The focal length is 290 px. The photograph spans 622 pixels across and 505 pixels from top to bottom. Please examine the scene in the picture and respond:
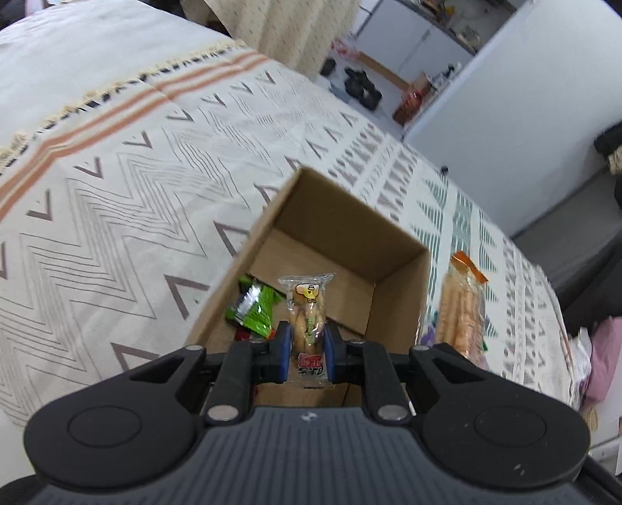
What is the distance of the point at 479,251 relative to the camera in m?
0.53

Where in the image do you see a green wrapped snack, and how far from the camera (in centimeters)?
[255, 311], 23.6 centimeters

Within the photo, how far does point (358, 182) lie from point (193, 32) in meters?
0.56

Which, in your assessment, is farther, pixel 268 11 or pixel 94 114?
pixel 268 11

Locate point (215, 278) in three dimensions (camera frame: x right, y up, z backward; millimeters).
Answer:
(-88, -19, -267)

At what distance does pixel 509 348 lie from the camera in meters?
0.43

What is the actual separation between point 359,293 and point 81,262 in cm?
29.4

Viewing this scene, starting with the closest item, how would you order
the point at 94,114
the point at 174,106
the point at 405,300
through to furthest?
the point at 405,300
the point at 94,114
the point at 174,106

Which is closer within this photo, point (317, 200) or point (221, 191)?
point (317, 200)

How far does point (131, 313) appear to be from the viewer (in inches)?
8.50

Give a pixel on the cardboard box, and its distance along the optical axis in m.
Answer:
[397, 295], 0.278 m

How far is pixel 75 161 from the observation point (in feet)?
0.82

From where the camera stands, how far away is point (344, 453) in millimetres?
47

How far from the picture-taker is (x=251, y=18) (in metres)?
0.53

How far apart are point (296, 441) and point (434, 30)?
2.74m

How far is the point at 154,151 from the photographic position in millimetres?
311

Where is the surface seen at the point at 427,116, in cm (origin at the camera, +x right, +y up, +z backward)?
(65.3, 77.9, -134.7)

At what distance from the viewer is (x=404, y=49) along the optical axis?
192.0 cm

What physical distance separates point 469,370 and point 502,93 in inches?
63.24
